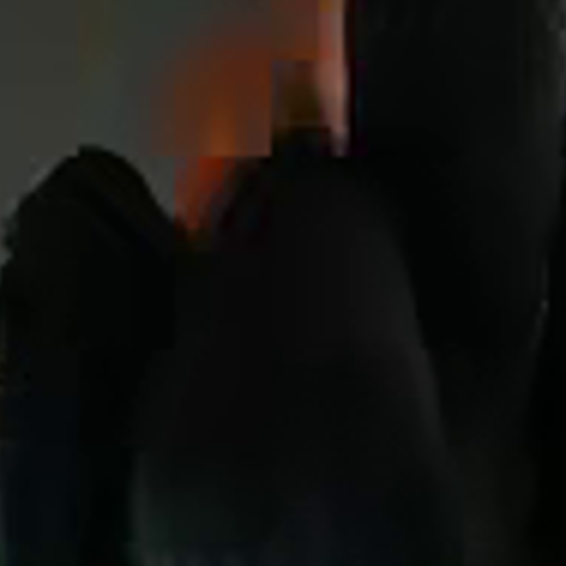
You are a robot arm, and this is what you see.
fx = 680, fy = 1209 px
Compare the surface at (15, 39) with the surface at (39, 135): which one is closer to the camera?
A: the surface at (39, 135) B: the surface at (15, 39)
B
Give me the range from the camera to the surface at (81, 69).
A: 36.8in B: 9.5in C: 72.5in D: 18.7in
B
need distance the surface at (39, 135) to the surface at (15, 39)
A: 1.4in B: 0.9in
A
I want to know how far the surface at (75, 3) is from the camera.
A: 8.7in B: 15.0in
A
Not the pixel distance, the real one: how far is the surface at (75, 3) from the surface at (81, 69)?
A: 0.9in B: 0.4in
A
